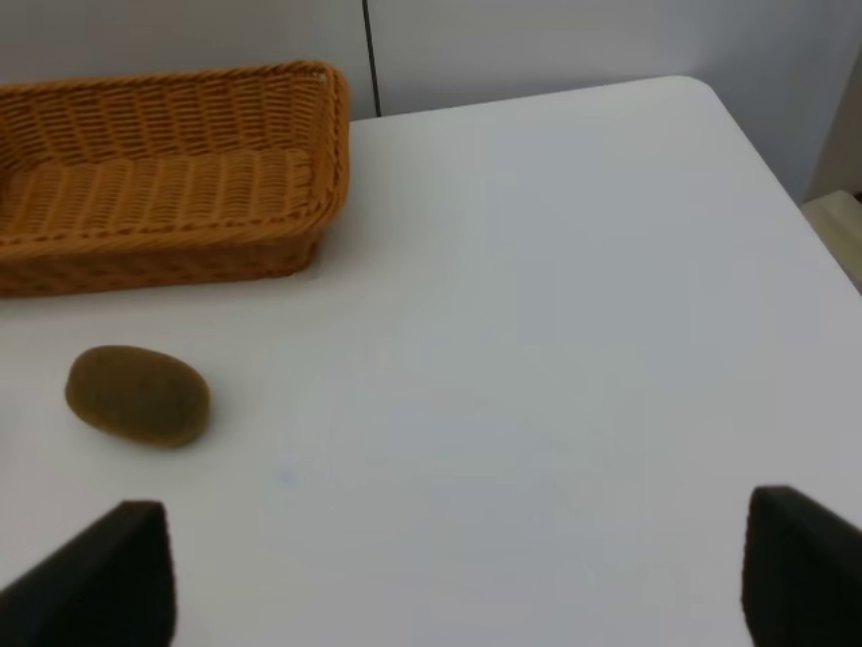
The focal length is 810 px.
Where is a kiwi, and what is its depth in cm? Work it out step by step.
Location: (136, 394)
Edges: (68, 375), (207, 413)
Size in pixels = √((207 − 68)² + (413 − 375)²) = 144 px
Physical size ≈ 7.5 cm
Distance from the camera = focal length × physical size / size in pixels = 810 × 7.5 / 144 = 42.2 cm
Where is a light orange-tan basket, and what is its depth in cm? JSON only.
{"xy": [186, 175], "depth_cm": 62.9}
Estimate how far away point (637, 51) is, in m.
0.68
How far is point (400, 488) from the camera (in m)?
0.43
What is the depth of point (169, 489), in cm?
43.8
